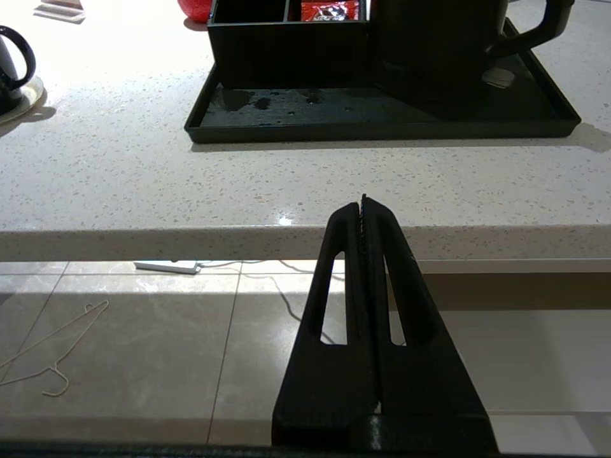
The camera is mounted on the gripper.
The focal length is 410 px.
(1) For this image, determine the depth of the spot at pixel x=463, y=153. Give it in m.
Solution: 0.340 m.
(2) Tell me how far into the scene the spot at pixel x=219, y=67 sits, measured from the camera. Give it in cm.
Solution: 43.5 cm.
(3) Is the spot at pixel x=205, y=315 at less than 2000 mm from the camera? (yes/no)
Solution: Yes.
